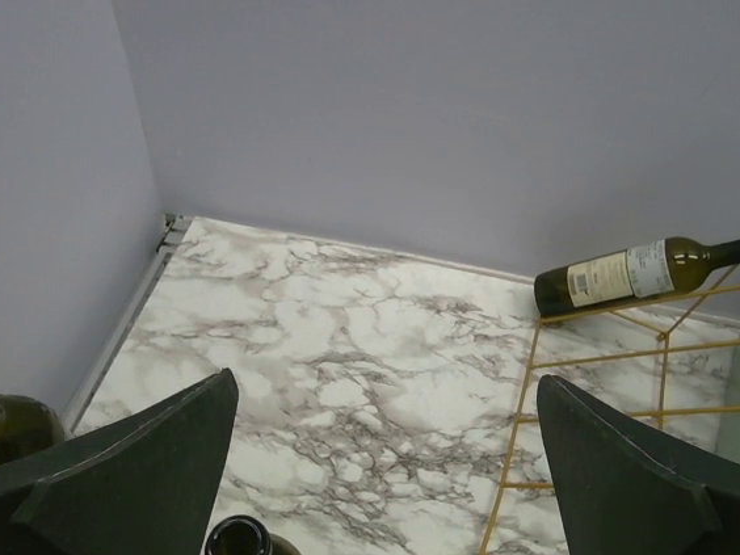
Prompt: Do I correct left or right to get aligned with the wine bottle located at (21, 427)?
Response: left

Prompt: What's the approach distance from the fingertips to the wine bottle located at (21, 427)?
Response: 7.4 cm

